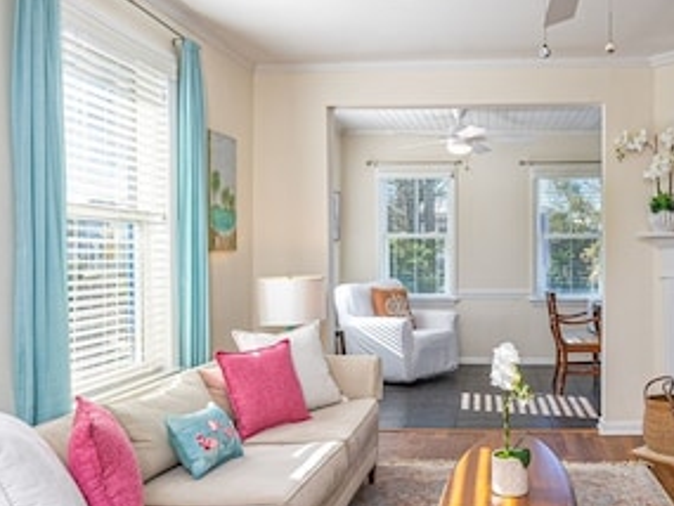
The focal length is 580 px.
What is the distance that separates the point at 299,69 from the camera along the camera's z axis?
4.53 metres

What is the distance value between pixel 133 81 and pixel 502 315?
15.4ft

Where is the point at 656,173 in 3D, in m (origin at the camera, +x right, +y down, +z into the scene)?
(2.22, -0.55, 3.62)

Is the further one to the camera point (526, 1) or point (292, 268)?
point (292, 268)

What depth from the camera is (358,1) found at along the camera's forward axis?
3.28 meters

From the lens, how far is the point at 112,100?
10.7 feet

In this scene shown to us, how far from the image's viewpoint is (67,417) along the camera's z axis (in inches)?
95.0

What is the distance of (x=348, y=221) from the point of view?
714 centimetres

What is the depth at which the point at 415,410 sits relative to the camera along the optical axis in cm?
496

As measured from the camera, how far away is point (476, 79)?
4180 millimetres

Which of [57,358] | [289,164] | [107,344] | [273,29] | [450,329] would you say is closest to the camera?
[57,358]

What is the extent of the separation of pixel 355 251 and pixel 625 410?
393 cm

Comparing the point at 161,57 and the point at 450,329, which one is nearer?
the point at 161,57

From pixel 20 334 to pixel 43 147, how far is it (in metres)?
0.71

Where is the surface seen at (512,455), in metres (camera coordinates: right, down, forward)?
(0.67, 0.76, 2.10)

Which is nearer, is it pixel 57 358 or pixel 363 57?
pixel 57 358

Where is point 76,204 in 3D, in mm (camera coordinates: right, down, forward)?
(-1120, -225, 3026)

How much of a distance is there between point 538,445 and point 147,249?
2365mm

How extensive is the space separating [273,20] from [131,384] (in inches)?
87.4

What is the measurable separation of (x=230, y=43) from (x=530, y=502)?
3.49 meters

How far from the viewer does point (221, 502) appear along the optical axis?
2.24 m

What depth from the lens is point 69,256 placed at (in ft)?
9.92

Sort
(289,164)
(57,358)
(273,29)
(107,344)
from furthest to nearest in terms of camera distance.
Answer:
(289,164)
(273,29)
(107,344)
(57,358)
